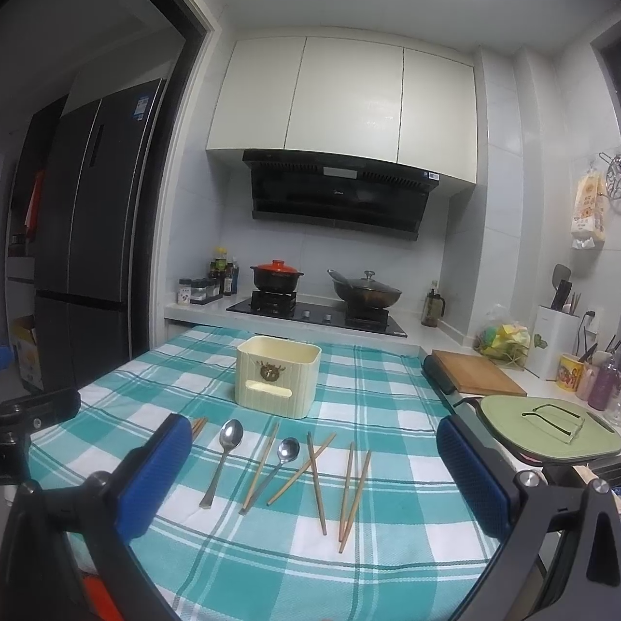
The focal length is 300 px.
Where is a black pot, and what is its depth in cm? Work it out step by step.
Pixel: (276, 277)
Edges: (253, 274), (298, 278)
Span in the image = sqrt((298 - 253)^2 + (278 - 274)^2) = 45 px
Actual span: about 20.2 cm
Depth = focal length * actual span / span in the image = 300 * 20.2 / 45 = 134.7 cm
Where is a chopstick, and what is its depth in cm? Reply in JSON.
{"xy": [332, 434], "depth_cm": 53.2}
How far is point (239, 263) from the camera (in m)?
1.608
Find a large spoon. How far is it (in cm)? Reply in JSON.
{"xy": [231, 434], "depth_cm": 46.4}
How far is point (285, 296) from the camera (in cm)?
133.6
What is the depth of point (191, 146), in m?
1.005
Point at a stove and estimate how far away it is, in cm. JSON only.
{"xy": [263, 303], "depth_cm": 129.6}
